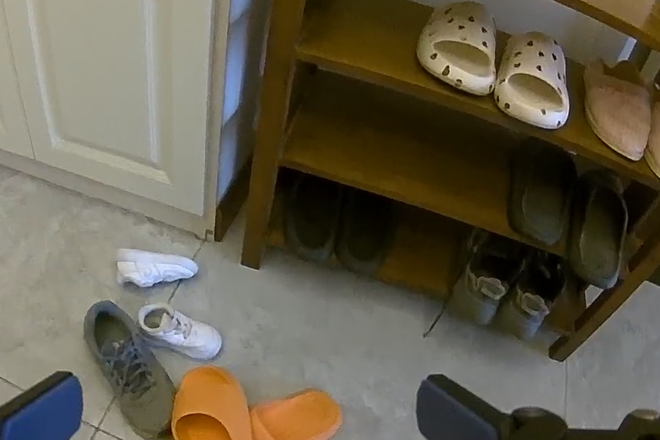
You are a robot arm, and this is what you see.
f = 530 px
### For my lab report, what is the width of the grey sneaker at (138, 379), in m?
around 0.079 meters

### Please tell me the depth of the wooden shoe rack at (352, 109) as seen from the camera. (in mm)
around 861 millimeters

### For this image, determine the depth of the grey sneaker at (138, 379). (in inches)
around 29.2 inches

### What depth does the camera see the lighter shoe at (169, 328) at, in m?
around 0.817 meters

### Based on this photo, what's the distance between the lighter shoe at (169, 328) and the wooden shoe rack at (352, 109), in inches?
around 18.6 inches

